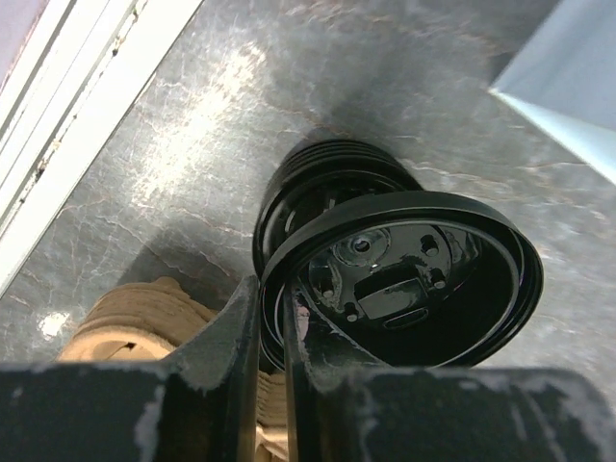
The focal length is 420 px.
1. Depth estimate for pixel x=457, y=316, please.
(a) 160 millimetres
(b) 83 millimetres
a
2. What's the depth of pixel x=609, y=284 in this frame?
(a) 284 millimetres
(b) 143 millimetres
a
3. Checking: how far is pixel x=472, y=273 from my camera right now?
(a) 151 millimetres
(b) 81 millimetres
a
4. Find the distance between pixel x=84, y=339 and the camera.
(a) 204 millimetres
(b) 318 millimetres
a
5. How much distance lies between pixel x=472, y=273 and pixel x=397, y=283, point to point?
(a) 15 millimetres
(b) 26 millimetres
b
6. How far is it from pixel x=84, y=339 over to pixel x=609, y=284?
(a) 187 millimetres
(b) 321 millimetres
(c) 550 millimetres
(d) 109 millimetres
b
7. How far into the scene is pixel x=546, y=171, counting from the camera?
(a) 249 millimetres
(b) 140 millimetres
a
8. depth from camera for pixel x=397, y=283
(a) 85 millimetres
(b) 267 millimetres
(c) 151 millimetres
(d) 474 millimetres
c
